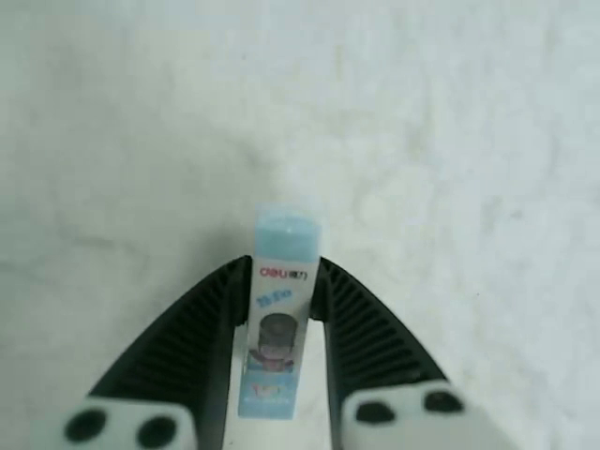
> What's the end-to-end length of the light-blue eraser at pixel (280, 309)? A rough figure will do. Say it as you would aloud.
six centimetres
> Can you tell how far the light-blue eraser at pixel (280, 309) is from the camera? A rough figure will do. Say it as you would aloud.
twelve centimetres
